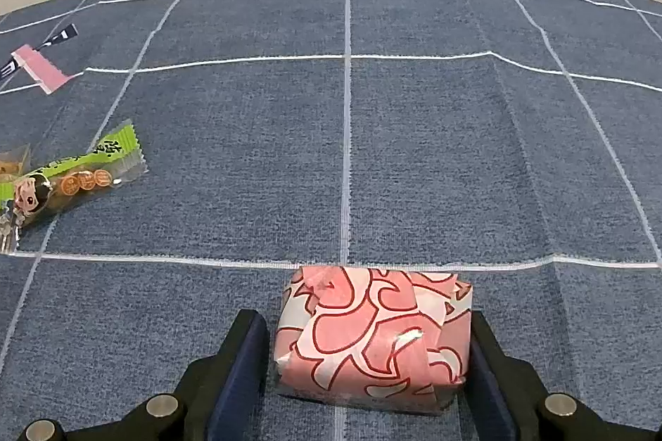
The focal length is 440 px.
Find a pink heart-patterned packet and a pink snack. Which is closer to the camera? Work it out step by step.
Pink heart-patterned packet: at (362, 335), depth ≈ 10.2 cm
Pink snack: at (50, 78), depth ≈ 22.3 cm
Compare the depths: 10.2 < 22.3
Closer to the camera: pink heart-patterned packet
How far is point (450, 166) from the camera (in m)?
0.170
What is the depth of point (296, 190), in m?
0.162
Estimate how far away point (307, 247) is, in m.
0.146
